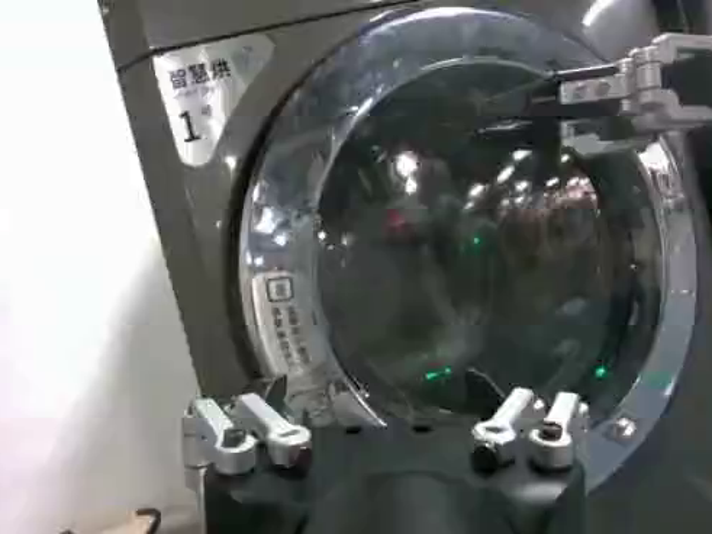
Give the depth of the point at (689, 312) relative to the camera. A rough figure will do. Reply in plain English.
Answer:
The distance from the camera to the point at (689, 312) is 52 centimeters.
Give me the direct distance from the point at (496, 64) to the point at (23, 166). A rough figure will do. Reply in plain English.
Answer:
The distance separating the point at (496, 64) and the point at (23, 166) is roughly 116 centimeters.
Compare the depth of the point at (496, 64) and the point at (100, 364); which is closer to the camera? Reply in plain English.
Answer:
When the point at (496, 64) and the point at (100, 364) are compared by distance to the camera, the closer is the point at (496, 64).
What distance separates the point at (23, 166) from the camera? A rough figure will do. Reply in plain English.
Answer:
The point at (23, 166) is at a depth of 116 centimeters.
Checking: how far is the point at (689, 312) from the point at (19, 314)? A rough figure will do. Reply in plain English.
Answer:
The point at (689, 312) and the point at (19, 314) sit about 134 centimeters from each other.
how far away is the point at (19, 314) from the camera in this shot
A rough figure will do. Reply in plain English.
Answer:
In this image, the depth of the point at (19, 314) is roughly 115 centimeters.
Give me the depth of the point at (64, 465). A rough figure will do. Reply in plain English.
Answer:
Looking through the camera, the point at (64, 465) is about 116 centimeters away.
